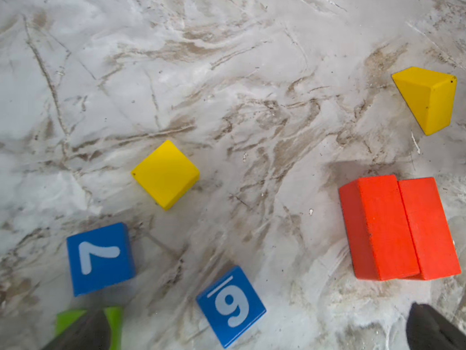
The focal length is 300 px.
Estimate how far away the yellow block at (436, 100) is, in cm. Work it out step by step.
True size ≈ 5.2 cm
Edge pixels: (418, 67), (449, 123)
Apparent size = sqrt((449 - 418)^2 + (123 - 67)^2) = 64 px
Depth = focal length * true size / apparent size = 300 * 5.2 / 64 = 24.4 cm
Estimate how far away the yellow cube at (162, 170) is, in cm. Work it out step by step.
True size ≈ 3.1 cm
Edge pixels: (148, 156), (185, 193)
Apparent size = sqrt((185 - 148)^2 + (193 - 156)^2) = 52 px
Depth = focal length * true size / apparent size = 300 * 3.1 / 52 = 17.9 cm
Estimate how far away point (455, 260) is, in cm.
19.6
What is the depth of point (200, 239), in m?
0.195
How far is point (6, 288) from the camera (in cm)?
16.6
